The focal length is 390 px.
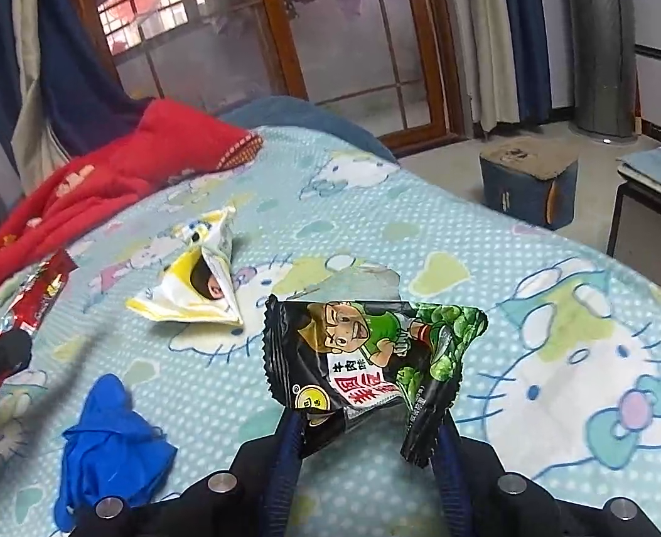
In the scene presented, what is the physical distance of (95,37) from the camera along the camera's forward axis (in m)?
1.244

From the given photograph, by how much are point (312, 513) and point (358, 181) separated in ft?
0.912

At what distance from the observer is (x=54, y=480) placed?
0.501 ft

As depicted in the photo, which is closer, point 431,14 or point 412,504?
point 412,504

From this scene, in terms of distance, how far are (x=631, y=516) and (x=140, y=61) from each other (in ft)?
6.426

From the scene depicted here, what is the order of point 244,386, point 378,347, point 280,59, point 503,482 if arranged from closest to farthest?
point 503,482, point 378,347, point 244,386, point 280,59

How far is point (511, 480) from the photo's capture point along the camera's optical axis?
0.230ft

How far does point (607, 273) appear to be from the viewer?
0.169m

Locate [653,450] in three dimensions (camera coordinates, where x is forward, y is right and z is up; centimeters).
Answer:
(9.0, 11.5, -6.2)

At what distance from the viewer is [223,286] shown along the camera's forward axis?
0.761ft

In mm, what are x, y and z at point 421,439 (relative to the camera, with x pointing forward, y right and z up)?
(96, 25, -47)

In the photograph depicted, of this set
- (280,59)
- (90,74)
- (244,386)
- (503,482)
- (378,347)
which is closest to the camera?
(503,482)

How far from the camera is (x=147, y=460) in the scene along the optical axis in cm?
13.9

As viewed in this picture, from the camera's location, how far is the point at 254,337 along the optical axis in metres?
0.210

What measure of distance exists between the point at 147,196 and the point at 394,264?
1.329 feet

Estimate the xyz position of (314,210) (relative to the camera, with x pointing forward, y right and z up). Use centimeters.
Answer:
(31.9, -1.3, 4.9)

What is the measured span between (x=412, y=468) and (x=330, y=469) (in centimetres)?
3.2

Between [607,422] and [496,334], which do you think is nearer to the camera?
[607,422]

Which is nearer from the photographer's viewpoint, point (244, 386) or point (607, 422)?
point (607, 422)

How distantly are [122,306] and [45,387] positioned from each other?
93 millimetres

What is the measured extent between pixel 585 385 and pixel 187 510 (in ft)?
0.469

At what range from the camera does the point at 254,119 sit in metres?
1.175

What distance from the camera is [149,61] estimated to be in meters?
1.447
